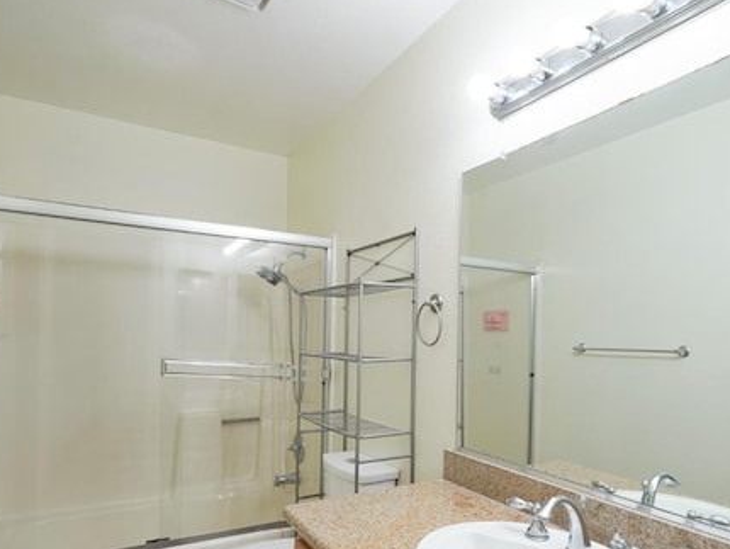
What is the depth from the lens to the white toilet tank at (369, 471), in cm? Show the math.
Edges: (323, 474), (399, 470)
Actual size across the line of sight ≈ 32.0 cm
Size in pixels = √((399 − 323)² + (474 − 470)²) = 76 px
Focal length ≈ 450 px
Distance from the camera = focal length × actual size ÷ size in pixels = 450 × 32.0 ÷ 76 = 189.5 cm
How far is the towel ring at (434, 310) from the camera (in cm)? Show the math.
Edges: (431, 294), (431, 347)
Actual size across the line of sight ≈ 19.9 cm
Size in pixels = 347 − 294 = 53 px
Distance from the camera = focal length × actual size ÷ size in pixels = 450 × 19.9 ÷ 53 = 169.0 cm
